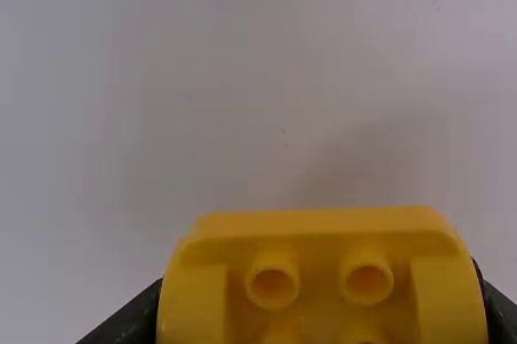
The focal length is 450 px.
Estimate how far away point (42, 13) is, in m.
0.10
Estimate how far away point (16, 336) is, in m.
0.13
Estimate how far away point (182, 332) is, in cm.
7.7
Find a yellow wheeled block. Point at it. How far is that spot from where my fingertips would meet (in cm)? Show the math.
Where the fingertips would meet: pixel (315, 305), depth ≈ 9.5 cm
Yellow wheeled block: pixel (347, 310), depth ≈ 7.6 cm
Forward = object depth - fingertip depth = 7.6 - 9.5 = -1.9 cm
Right of the fingertips ≈ 0.5 cm
Down from the fingertips ≈ -0.6 cm
Total distance = √(forward² + right² + down²) = √((-1.9)² + 0.5² + (-0.6)²) = 2.1 cm
